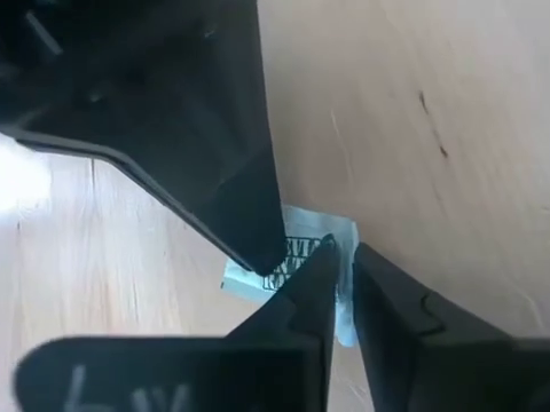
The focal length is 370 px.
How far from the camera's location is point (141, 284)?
165mm

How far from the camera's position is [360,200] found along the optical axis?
0.106 m

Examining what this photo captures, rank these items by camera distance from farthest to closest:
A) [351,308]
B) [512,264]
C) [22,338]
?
1. [22,338]
2. [351,308]
3. [512,264]

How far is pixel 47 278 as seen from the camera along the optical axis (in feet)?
0.707

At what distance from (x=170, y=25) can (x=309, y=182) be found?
0.059m

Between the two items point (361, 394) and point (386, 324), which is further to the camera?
point (361, 394)

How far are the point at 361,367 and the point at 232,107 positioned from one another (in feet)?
0.259

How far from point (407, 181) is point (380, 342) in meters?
0.043

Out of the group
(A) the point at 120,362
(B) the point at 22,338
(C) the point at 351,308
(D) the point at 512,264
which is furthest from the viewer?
(B) the point at 22,338

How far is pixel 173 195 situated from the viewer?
0.091 m

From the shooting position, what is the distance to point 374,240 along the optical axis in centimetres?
10.3

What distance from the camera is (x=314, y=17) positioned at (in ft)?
0.402

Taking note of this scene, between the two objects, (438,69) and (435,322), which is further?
(438,69)

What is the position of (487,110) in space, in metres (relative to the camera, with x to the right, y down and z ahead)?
(0.053, -0.024, 0.088)

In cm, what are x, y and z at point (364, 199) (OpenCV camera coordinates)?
(2.6, -0.2, 10.5)

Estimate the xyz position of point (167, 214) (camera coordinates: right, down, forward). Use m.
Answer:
(-0.044, 0.004, 0.158)

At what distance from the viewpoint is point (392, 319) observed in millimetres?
70

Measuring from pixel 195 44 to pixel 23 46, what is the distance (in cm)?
3.3

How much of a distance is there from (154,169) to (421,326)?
0.064 m

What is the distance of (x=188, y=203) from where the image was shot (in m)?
0.094

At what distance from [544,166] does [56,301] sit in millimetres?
226

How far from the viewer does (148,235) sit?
16.5cm

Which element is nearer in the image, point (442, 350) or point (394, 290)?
point (442, 350)
